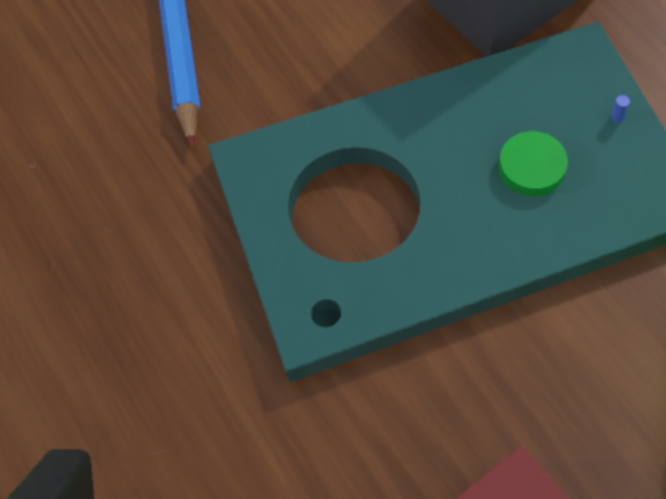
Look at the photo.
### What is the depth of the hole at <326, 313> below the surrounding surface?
Approximately 0.4 in

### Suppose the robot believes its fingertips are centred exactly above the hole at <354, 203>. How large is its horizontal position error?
Approximately 6.4 in

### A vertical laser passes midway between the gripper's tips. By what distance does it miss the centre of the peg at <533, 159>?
Approximately 7.2 in

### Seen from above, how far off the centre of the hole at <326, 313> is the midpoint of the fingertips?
Approximately 4.7 in

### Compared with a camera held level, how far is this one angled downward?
Approximately 62°

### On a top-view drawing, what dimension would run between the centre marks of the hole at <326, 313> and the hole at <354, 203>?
Approximately 1.9 in

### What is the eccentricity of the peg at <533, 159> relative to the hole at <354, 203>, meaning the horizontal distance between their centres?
Approximately 2.8 in

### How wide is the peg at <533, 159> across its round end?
Approximately 1.0 in

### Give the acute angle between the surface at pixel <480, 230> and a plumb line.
Approximately 90°

